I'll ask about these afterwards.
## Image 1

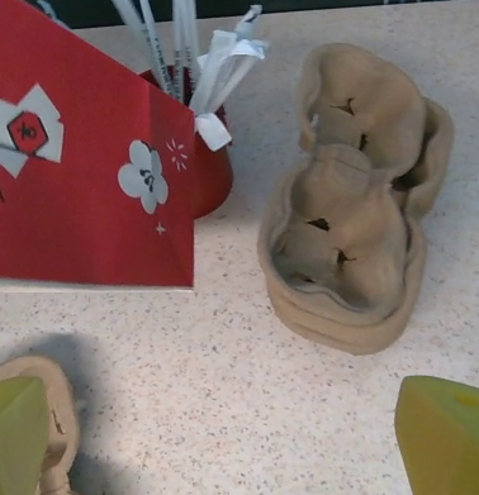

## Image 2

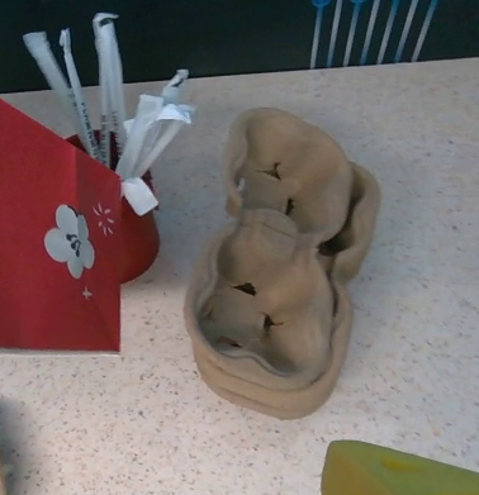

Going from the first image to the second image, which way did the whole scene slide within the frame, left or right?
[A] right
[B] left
B
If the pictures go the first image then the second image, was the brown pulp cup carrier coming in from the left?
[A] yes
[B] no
B
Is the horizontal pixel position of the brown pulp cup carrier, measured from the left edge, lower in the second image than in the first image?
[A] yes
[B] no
A
